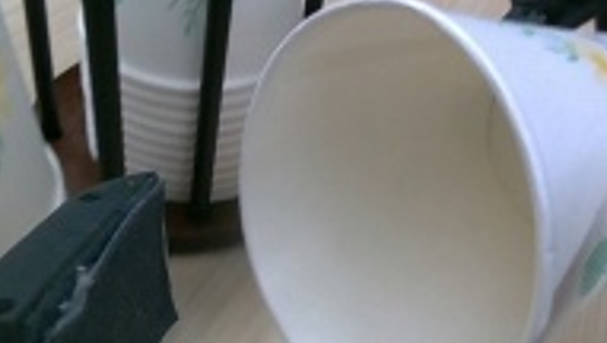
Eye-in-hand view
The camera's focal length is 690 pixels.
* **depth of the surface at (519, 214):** 16.5 cm
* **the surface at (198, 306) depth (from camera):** 22.6 cm
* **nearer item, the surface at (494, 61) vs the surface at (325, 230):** the surface at (494, 61)
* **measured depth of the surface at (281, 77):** 12.7 cm
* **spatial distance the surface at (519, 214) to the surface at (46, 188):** 11.3 cm
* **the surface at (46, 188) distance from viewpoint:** 16.8 cm
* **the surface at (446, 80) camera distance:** 14.5 cm
